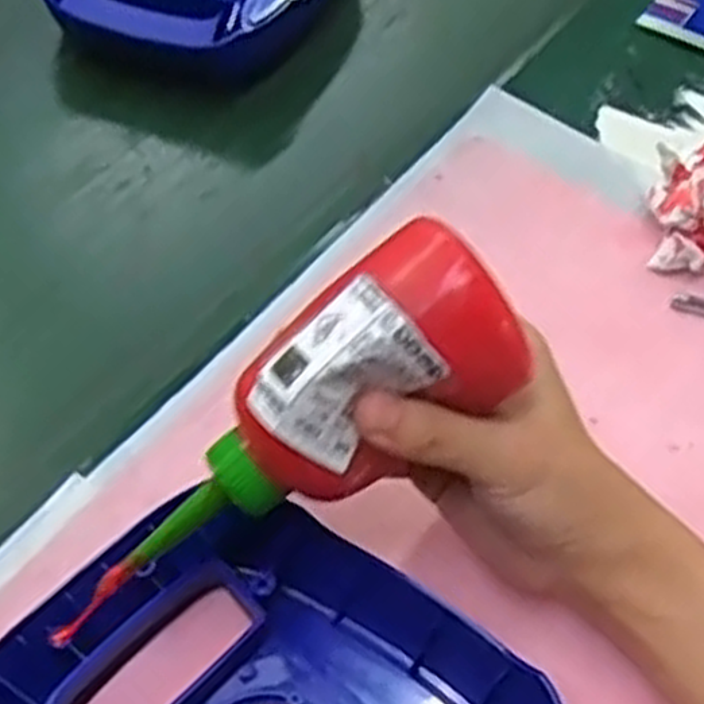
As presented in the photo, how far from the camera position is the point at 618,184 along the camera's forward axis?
57.6 centimetres

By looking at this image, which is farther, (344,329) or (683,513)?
(683,513)

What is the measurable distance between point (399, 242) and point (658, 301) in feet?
0.704

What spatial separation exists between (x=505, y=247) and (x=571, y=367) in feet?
0.250

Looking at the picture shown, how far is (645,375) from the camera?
495mm

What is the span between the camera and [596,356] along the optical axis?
0.500m

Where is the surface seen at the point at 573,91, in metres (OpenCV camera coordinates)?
(0.124, -0.144, 0.626)

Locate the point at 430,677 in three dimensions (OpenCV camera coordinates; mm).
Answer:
(30, 124, 399)

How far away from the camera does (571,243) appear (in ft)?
1.799

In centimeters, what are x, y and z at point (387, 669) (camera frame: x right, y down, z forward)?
(1.4, 12.1, 39.8)

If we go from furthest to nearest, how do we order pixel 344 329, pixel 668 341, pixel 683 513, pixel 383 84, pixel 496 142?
1. pixel 383 84
2. pixel 496 142
3. pixel 668 341
4. pixel 683 513
5. pixel 344 329

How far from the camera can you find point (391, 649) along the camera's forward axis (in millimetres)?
405

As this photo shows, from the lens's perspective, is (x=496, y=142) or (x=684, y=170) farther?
(x=496, y=142)

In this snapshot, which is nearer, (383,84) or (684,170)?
(684,170)

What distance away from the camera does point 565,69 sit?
2.091ft

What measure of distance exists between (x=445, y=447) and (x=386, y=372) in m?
0.035

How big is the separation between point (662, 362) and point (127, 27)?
1.083ft

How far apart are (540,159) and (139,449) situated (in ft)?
0.868

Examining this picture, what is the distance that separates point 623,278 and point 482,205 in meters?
0.079

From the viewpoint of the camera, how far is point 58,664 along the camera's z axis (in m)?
0.375

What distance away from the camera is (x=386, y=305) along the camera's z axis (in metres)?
0.341

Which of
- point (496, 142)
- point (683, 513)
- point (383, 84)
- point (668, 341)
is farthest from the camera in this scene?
point (383, 84)

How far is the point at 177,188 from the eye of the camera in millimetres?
579
